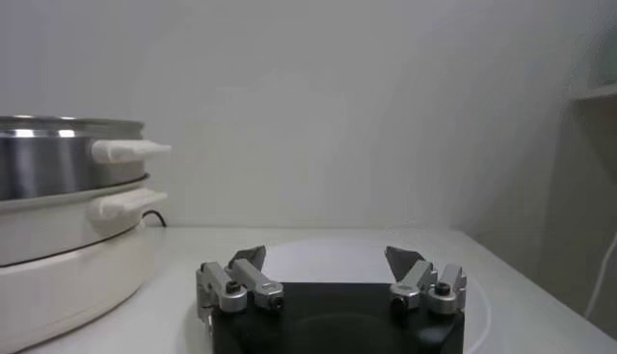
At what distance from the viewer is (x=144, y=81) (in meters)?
0.675

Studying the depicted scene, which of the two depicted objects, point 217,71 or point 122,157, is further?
point 217,71

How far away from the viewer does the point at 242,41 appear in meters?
0.655

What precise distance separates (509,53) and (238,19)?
0.567 m

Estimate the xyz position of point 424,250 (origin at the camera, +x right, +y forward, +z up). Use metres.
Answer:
(0.202, 0.566, -0.130)

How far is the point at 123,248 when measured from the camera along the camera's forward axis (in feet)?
1.215

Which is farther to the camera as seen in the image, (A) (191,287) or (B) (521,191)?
(B) (521,191)

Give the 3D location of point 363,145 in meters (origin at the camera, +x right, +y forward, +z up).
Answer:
(0.112, 0.682, 0.071)

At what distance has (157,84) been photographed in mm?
674

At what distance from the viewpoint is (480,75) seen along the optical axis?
65.8 cm

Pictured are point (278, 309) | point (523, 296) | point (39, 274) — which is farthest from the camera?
point (523, 296)

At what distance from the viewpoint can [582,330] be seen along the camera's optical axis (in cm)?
33.3

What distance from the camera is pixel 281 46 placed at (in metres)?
0.654

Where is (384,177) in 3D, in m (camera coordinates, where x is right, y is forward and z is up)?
(0.158, 0.692, 0.002)

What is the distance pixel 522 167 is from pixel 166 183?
0.786 metres

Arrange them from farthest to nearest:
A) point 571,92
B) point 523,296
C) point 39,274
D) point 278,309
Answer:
1. point 571,92
2. point 523,296
3. point 39,274
4. point 278,309

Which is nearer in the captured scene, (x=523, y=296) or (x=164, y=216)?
(x=523, y=296)

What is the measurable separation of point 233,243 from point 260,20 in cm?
45.5

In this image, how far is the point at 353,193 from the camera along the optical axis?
2.287 feet

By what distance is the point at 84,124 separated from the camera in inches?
12.32

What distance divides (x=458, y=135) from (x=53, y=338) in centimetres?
72.9

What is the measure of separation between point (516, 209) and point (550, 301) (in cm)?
36.3

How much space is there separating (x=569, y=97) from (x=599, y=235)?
0.323 m
